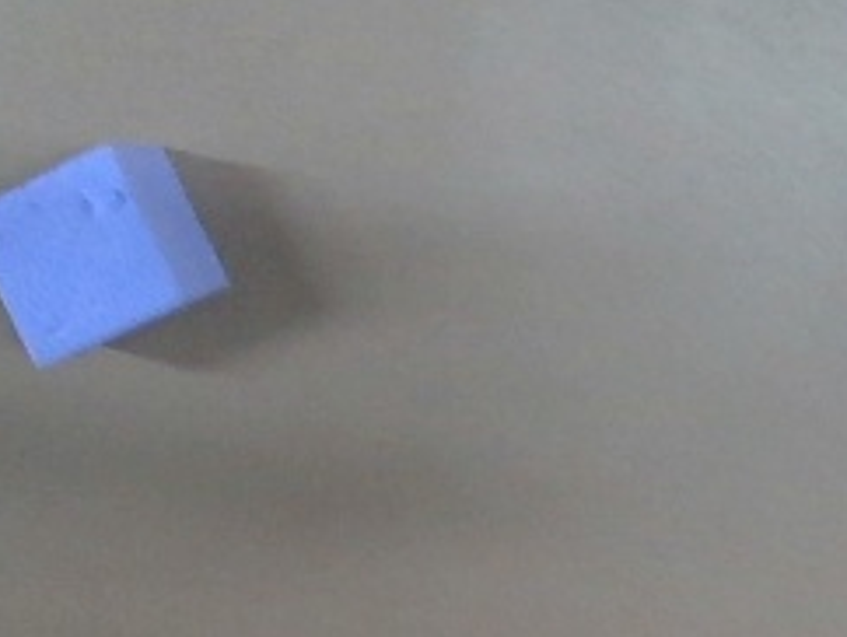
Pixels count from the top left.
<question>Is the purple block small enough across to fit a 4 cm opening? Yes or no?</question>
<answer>no</answer>
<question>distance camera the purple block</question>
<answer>46.4 cm</answer>
